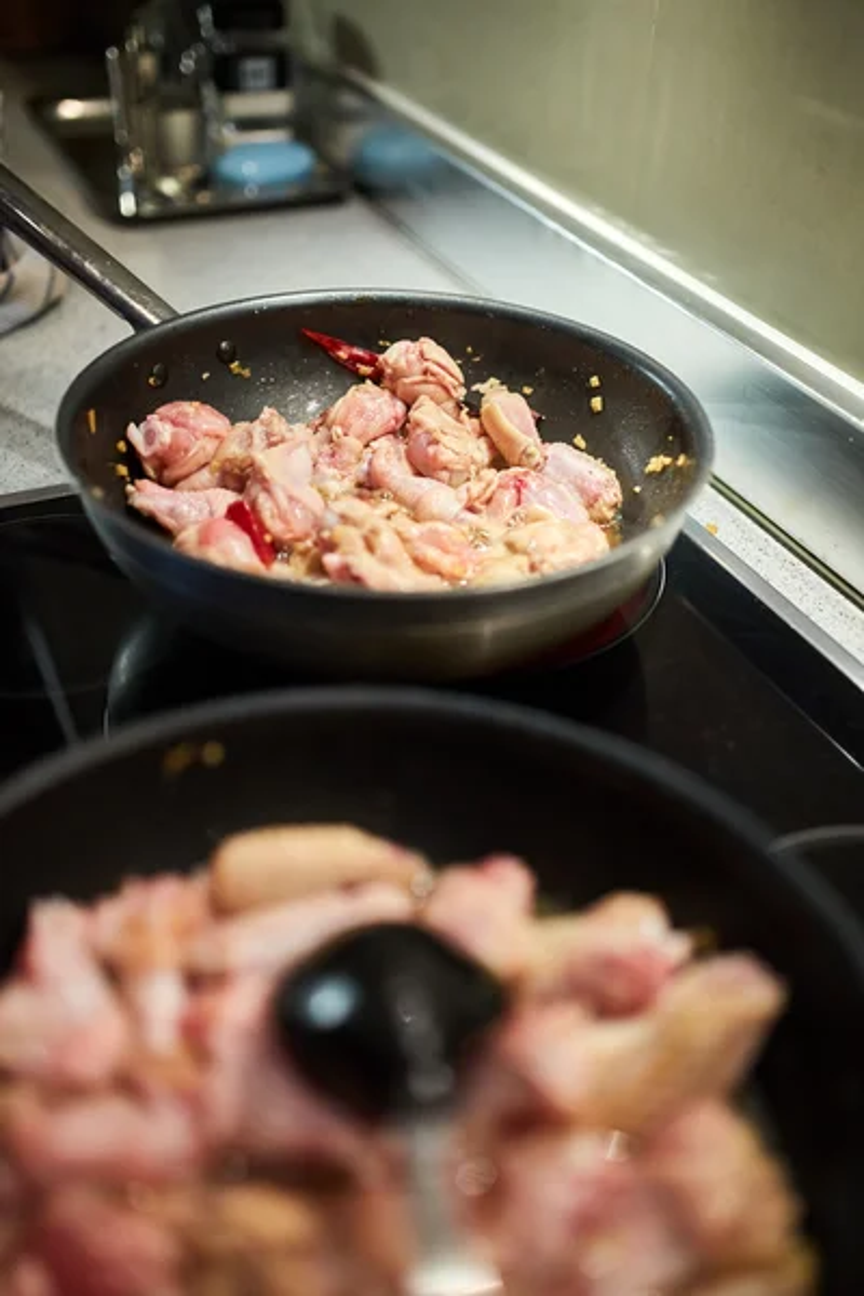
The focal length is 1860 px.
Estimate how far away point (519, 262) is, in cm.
109.4
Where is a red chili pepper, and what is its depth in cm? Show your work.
Position in the image: (346, 353)
Edge pixels: (303, 329), (376, 370)
Apparent size = √((376 - 303)² + (370 - 329)²) = 84 px
Real size ≈ 3.9 cm
Depth = focal length × real size / apparent size = 1860 × 3.9 / 84 = 86.4 cm
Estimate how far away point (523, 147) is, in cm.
111.5
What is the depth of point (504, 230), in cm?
110.5
